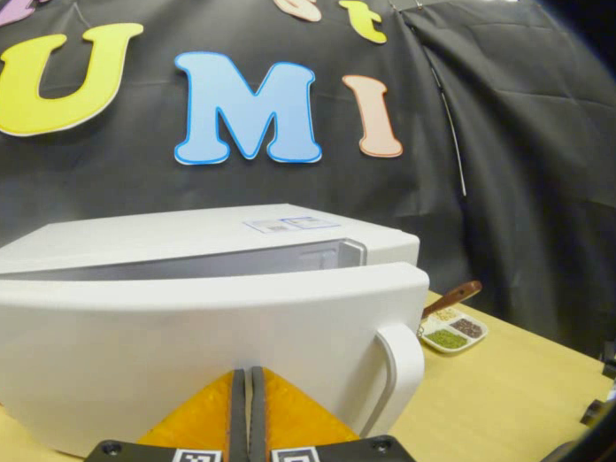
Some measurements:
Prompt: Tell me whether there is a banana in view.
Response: No, there is no banana in view.

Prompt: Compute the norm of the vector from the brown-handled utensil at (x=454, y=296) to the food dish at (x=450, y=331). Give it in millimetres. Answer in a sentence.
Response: The vector from the brown-handled utensil at (x=454, y=296) to the food dish at (x=450, y=331) has a length of 219 mm.

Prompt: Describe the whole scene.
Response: A white appliance with its door slightly open sits on a pale yellow surface, in front of a dark cloth backdrop decorated with colourful letters. To its right is a small sectioned dish holding different coloured foods or grains, with a brown handle beside it. Dark gripper fingers and orange material appear at the bottom of the view.

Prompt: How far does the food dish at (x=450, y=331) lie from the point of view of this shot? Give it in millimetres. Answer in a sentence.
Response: The camera sees the food dish at (x=450, y=331) at a depth of 512 mm.

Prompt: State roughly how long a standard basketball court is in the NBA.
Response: About 94 feet, or 29 metres.

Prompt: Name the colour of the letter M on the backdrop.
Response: The letter M is light blue with a darker blue edge.

